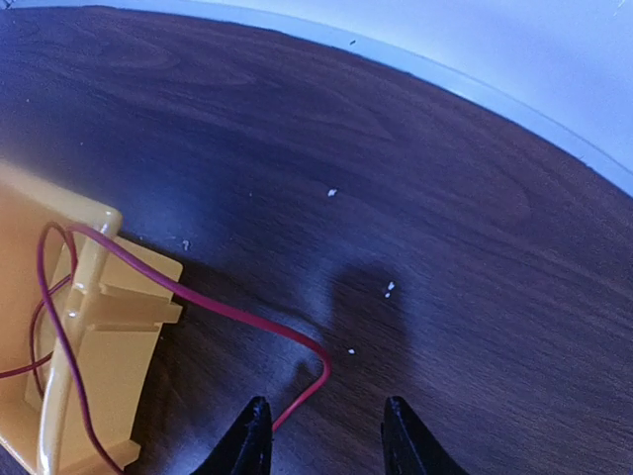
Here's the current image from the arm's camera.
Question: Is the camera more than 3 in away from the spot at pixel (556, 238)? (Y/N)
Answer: Y

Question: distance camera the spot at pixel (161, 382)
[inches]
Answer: 6.3

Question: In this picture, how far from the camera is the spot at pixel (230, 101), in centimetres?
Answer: 20.1

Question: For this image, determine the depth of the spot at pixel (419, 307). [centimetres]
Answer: 16.0

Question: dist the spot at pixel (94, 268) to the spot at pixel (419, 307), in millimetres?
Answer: 143

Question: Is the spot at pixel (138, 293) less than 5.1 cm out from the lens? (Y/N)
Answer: N

